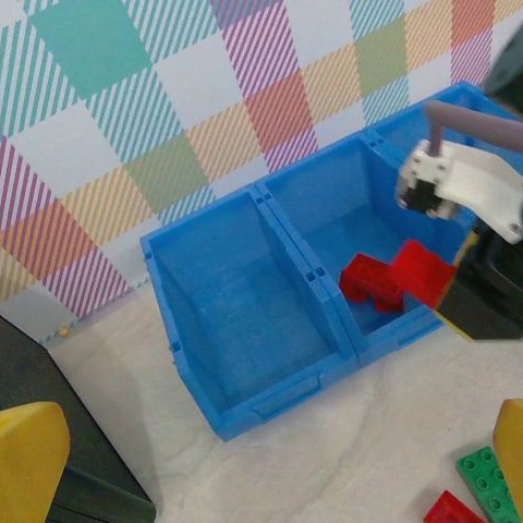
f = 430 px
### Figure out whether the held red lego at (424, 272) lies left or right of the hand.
right

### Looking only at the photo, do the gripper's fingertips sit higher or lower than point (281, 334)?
lower

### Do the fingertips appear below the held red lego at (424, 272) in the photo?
yes

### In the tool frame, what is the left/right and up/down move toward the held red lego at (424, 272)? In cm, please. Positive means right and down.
[10.7, 7.0]

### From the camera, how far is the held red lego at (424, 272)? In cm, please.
31.1

